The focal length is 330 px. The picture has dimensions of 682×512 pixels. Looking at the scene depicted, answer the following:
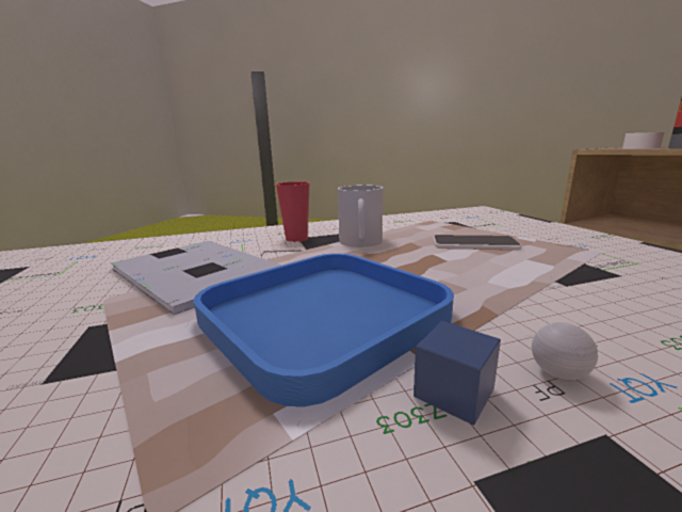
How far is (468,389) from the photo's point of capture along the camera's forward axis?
21.3 cm

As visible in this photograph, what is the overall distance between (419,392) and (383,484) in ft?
0.234

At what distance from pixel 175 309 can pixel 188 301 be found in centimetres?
1.6

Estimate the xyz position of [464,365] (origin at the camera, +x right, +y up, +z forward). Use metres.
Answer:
(0.078, -0.069, 0.210)

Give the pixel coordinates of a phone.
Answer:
(475, 242)

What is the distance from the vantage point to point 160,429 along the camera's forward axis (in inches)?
8.74

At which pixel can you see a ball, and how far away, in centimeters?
(565,351), 23.9 centimeters

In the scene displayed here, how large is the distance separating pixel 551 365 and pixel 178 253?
0.546 metres

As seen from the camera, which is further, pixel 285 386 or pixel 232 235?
pixel 232 235

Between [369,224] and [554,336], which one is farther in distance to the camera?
[369,224]

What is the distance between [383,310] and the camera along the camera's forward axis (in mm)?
365

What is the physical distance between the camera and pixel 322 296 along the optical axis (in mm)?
406

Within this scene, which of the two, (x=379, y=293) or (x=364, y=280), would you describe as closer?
(x=379, y=293)

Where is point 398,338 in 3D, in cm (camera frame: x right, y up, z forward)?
(4.8, -7.0, 28.1)

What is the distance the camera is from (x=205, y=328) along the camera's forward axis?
0.330 meters

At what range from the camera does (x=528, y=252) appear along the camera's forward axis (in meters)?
0.551

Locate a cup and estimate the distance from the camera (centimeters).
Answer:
(294,209), 63.3 centimeters

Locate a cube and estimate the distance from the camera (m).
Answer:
(456, 370), 0.215 m

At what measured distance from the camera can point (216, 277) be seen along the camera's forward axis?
45.3 cm

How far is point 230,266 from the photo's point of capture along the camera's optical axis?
1.630 feet

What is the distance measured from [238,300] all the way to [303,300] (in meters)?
0.079
